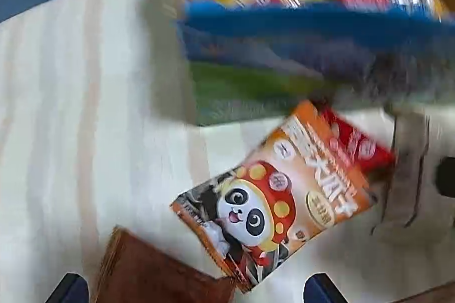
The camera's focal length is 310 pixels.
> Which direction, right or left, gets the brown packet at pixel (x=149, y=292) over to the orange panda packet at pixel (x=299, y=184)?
right
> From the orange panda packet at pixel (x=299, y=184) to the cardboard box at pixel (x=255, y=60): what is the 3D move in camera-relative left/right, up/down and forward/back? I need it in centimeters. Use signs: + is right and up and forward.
[-3.7, +5.7, -5.4]
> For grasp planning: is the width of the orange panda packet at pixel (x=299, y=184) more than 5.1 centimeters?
Yes.
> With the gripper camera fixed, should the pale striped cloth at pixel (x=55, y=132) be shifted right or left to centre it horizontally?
right
